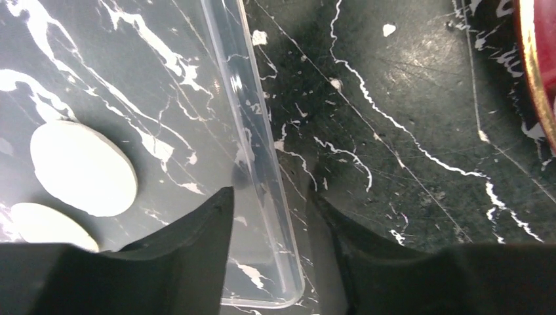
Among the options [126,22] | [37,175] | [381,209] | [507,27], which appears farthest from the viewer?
[37,175]

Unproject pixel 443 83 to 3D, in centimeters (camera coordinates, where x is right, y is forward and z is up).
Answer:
(6.6, 10.9, 3.0)

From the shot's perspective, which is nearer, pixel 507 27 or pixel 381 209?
pixel 507 27

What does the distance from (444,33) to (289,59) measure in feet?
0.186

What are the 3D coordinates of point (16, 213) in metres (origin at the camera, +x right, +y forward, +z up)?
(-0.184, 0.201, -0.038)

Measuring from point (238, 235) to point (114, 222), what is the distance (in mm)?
88

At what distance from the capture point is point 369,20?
0.102 m

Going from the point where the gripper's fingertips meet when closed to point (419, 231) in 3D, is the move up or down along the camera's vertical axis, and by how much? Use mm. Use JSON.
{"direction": "down", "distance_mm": 20}

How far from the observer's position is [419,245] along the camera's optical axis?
156 millimetres

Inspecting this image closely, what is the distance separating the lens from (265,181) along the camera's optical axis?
151mm

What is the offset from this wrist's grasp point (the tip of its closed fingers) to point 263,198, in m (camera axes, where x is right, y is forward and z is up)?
(-0.003, 0.008, -0.004)

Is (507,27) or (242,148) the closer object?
(507,27)

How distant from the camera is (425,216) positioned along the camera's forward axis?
5.71 inches

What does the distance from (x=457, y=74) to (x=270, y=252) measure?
0.138m

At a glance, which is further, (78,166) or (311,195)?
(78,166)

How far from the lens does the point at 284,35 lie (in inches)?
4.33

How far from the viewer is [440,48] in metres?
0.103

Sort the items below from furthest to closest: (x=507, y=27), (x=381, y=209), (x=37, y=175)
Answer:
(x=37, y=175), (x=381, y=209), (x=507, y=27)

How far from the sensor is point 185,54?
0.396 feet

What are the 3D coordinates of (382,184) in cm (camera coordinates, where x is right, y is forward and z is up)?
(5.4, 13.9, -1.2)

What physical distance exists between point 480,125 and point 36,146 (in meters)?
0.225

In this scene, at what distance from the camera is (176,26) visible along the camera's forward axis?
0.378ft

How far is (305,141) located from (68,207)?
0.549 ft

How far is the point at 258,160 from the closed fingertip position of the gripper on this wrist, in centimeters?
1.9

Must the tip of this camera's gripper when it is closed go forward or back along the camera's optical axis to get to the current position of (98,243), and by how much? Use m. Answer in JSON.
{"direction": "forward", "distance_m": 0.056}

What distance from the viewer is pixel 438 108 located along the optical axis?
0.376ft
